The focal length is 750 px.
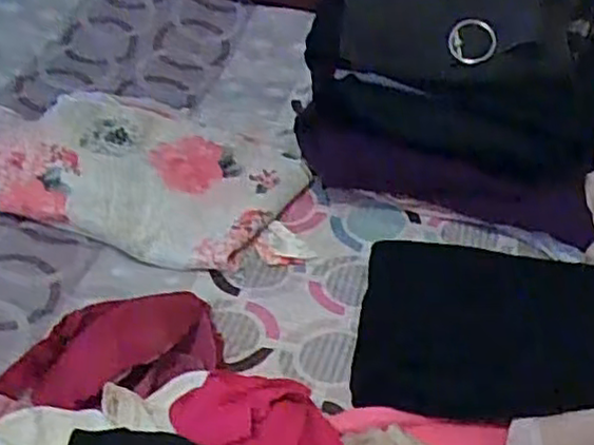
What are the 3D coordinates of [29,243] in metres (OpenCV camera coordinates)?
(-0.294, 0.023, 0.846)

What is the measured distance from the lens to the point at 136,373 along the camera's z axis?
2.273ft

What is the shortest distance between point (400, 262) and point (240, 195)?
0.662 feet

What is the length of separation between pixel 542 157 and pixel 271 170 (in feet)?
1.024

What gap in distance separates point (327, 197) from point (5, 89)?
1.594ft

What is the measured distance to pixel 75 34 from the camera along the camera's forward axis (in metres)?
1.149

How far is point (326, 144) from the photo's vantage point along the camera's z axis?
2.857 ft

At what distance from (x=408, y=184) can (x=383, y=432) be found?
31.3 centimetres

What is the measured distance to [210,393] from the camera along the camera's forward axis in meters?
0.625

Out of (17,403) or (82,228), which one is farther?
(82,228)

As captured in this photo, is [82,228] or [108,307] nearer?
[108,307]

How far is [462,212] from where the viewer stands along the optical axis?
864mm

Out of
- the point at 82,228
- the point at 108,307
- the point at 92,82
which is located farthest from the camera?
the point at 92,82

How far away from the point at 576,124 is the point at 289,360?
1.306ft

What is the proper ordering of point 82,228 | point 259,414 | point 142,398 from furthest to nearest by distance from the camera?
point 82,228, point 142,398, point 259,414

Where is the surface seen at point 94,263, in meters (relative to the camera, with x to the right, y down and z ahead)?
(-0.221, 0.044, 0.837)

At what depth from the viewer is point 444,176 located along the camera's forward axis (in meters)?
0.849

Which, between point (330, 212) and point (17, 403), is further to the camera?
point (330, 212)

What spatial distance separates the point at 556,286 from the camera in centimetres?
79.0

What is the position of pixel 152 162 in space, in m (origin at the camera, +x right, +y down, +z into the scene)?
(-0.168, -0.070, 0.887)

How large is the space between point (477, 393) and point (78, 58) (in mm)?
769

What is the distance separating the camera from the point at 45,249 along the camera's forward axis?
2.758 ft

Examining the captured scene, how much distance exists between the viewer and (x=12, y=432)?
2.119 feet
